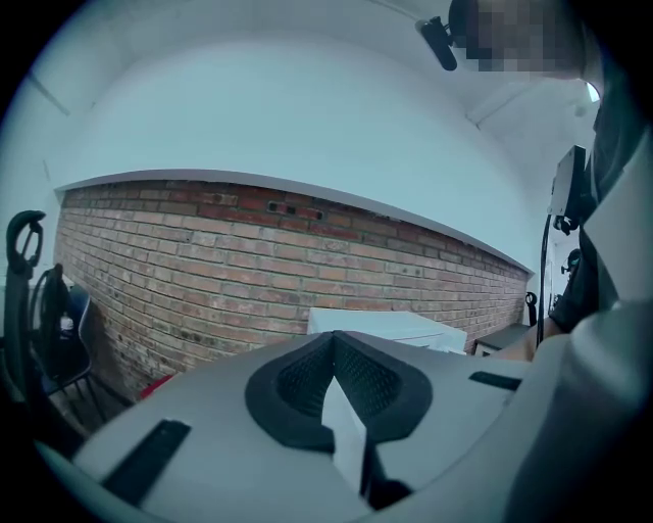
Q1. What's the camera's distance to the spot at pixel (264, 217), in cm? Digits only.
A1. 59.2

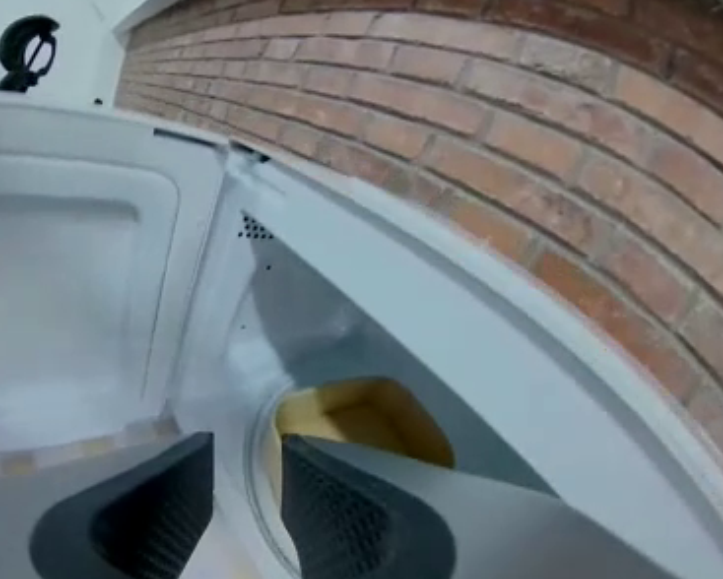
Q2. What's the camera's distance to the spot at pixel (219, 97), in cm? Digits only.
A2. 68.8

